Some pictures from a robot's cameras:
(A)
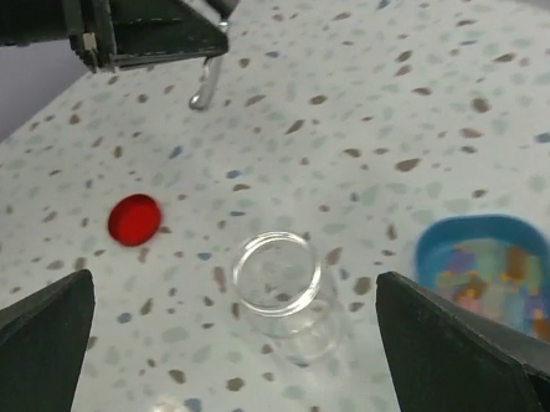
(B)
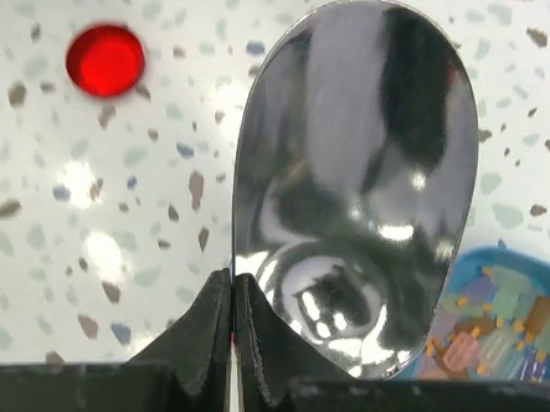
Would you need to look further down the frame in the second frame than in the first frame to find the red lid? no
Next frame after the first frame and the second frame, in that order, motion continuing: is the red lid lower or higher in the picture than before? higher
